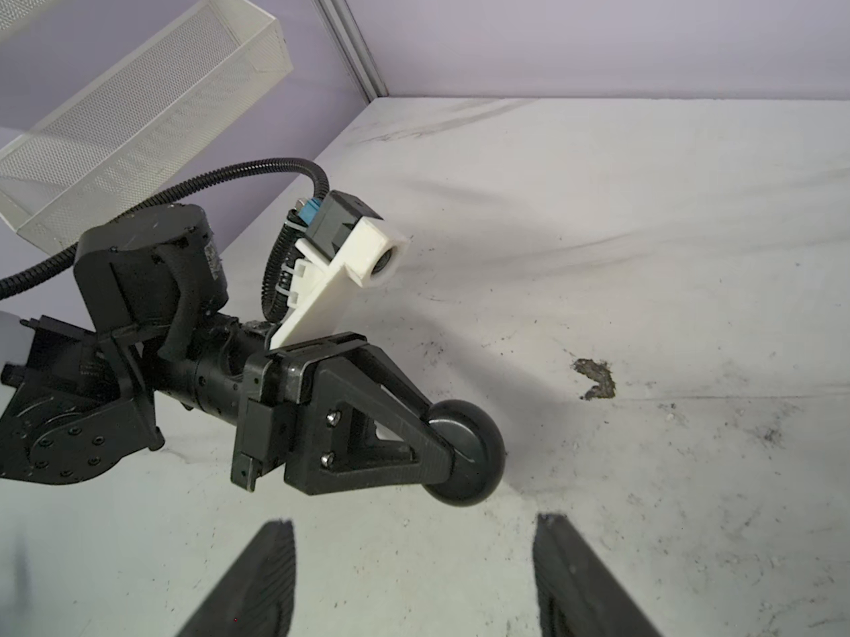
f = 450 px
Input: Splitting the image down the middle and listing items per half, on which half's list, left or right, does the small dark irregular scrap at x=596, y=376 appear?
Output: Right
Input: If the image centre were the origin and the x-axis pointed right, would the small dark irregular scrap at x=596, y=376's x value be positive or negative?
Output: Positive
